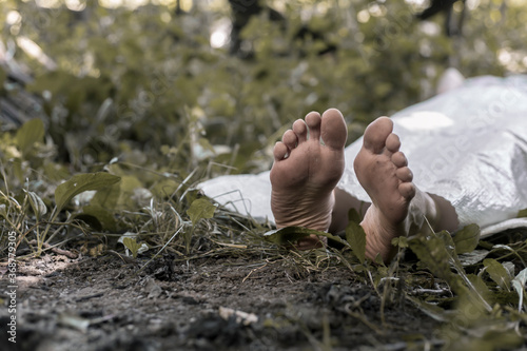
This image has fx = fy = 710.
At what distance from the camera does the green foliage at x=82, y=186 appear? Answer: Close to 42.3 in.
how long is the green foliage at x=82, y=186 Answer: About 3.8 in, I think.
How far into the scene is the green leaf at x=296, y=235, counting from the camera? Answer: About 42.5 in from the camera.
Give the true size of the green leaf at x=296, y=235 along its longest axis. Answer: Approximately 5.1 in.
